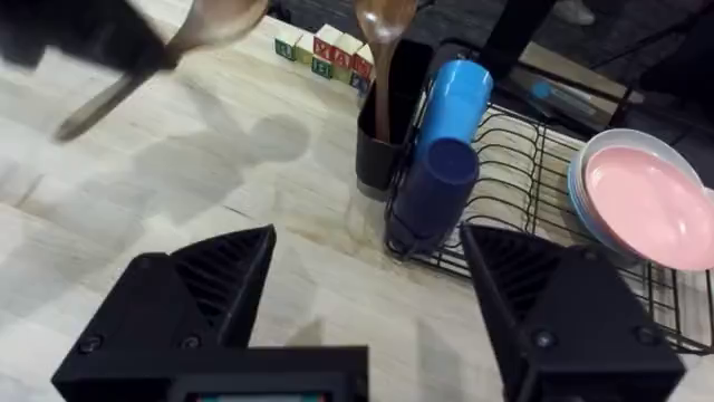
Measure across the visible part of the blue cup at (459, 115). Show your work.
True size ≈ 6.9 cm
Endpoints: (427, 104), (479, 122)
Size in pixels = √((479 - 427)² + (122 - 104)²) = 55 px
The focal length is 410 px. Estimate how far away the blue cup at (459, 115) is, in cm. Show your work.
Depth = focal length × true size / size in pixels = 410 × 6.9 / 55 = 51.4 cm
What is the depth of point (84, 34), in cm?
24.1
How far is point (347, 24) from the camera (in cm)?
189.2
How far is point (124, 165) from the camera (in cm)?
48.1
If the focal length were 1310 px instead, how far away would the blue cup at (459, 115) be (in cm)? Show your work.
Depth = focal length × true size / size in pixels = 1310 × 6.9 / 55 = 164.3 cm
